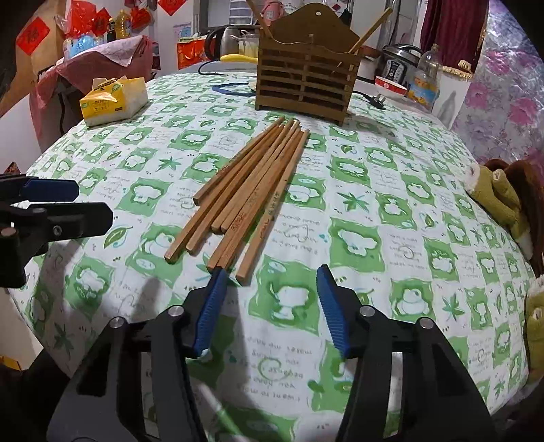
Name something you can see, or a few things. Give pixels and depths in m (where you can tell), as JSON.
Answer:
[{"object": "brown plush toy", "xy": [503, 193]}, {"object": "plug", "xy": [377, 100], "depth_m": 0.397}, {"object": "slatted wooden utensil holder", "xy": [306, 78], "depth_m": 0.250}, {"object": "yellow tissue pack", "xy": [114, 97], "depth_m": 0.235}]

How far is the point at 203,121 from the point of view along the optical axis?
25.8 centimetres

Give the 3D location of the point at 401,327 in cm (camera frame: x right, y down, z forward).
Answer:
(5.4, 4.6, 6.7)

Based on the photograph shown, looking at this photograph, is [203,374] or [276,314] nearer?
[203,374]

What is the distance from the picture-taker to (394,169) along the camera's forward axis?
0.223m

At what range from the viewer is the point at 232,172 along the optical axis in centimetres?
18.5

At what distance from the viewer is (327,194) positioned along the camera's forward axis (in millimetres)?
182

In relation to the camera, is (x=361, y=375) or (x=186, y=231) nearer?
(x=361, y=375)

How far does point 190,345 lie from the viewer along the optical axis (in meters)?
0.062

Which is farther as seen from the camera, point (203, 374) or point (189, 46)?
point (189, 46)

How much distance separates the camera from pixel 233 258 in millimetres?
133

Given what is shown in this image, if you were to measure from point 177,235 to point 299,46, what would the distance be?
0.279m

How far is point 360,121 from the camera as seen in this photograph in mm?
310

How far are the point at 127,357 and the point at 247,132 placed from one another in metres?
0.250

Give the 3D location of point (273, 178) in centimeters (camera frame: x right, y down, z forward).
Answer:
(0.0, -3.5, 18.5)

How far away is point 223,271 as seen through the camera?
0.115 metres

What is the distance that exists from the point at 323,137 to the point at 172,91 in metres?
0.348

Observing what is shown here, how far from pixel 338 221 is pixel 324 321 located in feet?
0.266
